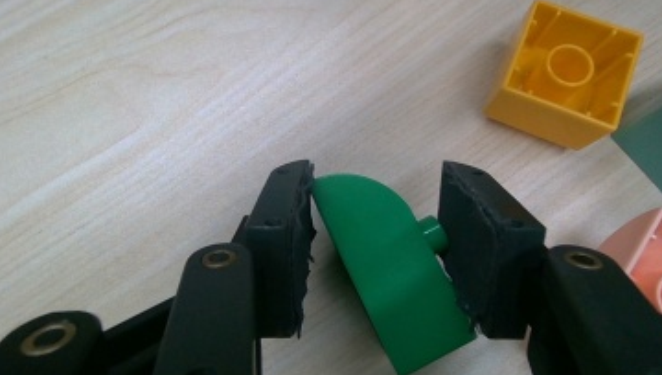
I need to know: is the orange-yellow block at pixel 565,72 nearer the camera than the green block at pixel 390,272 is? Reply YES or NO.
NO

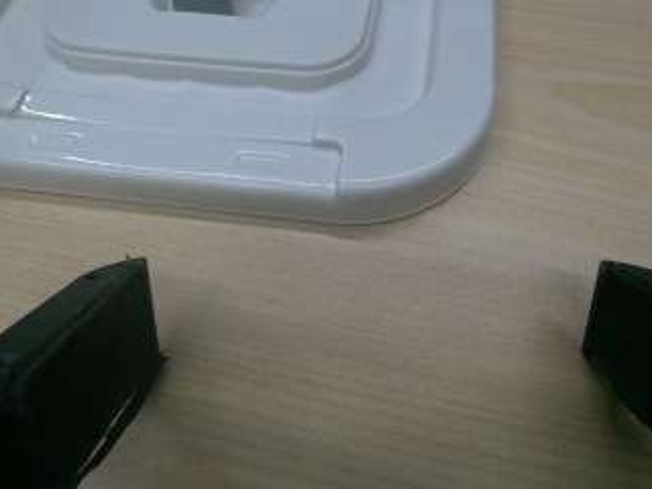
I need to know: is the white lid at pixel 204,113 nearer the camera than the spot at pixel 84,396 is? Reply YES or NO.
NO

